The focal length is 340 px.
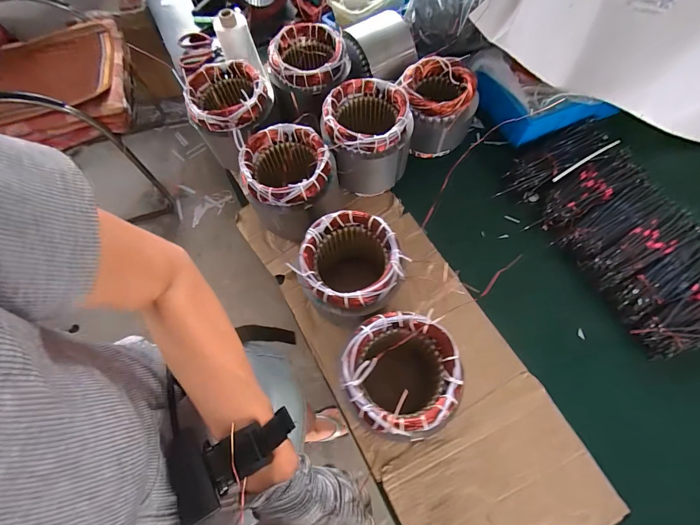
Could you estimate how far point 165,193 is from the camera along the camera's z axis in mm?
1377

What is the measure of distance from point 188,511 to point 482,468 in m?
0.411

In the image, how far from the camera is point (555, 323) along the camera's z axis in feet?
1.875

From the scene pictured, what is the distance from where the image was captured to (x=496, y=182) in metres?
0.661

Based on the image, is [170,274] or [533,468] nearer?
[170,274]

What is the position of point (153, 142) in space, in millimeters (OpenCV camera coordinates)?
(-910, -556, 1589)

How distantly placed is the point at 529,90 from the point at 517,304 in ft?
1.342

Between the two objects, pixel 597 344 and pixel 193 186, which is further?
pixel 193 186

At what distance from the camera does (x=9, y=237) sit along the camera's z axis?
0.164 metres

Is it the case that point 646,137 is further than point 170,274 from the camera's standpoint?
Yes

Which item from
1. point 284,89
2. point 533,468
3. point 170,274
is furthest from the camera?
point 284,89

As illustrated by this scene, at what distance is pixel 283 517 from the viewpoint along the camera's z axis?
27.4 centimetres

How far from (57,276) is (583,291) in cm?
68.0

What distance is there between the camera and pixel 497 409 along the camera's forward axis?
53.2 cm

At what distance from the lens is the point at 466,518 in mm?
480

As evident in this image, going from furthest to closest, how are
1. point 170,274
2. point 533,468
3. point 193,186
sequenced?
point 193,186
point 533,468
point 170,274

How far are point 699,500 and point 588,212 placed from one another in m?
0.446

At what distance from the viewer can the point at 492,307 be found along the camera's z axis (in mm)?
570

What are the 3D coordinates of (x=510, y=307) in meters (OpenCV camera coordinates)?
(0.268, 0.075, 0.574)

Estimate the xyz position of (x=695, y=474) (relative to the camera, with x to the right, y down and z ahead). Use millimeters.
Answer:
(503, 308, 500)

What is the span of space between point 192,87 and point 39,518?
621 millimetres

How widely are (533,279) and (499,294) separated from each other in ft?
0.230

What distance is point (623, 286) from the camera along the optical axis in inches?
21.97
